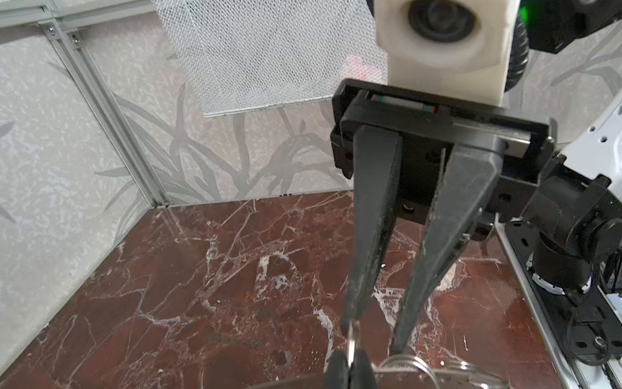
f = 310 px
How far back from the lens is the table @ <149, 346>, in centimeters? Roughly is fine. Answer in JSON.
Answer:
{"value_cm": 46}
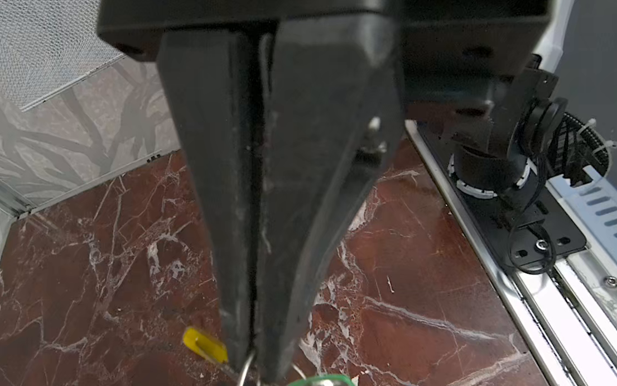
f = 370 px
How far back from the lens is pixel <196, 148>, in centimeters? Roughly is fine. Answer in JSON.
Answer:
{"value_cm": 8}
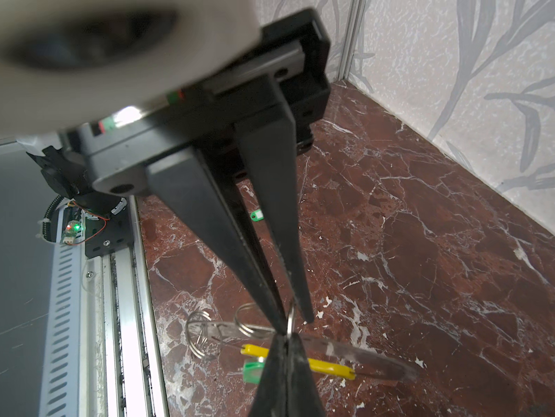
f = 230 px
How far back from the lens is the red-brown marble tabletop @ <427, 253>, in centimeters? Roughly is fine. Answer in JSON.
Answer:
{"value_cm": 41}
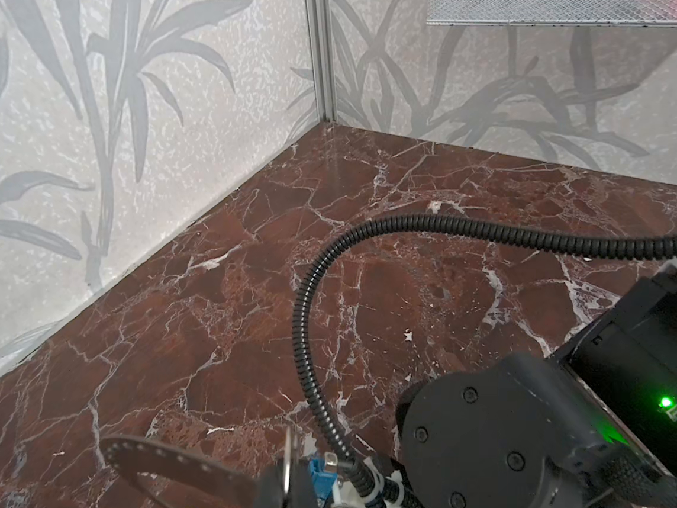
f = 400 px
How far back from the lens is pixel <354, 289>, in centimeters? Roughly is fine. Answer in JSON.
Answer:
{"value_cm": 51}
